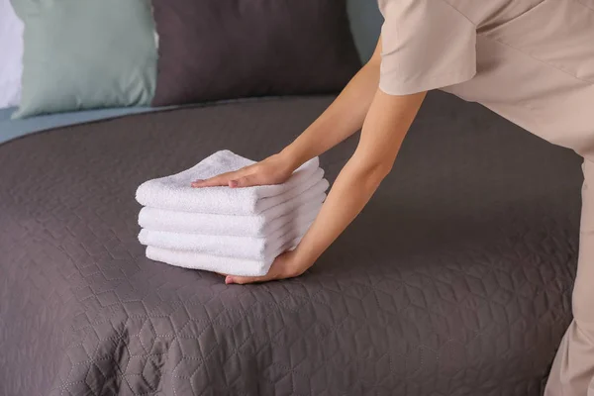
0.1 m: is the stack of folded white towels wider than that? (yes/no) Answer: Yes
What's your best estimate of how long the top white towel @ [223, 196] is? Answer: 0.33 m
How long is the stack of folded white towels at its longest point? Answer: 0.32 m
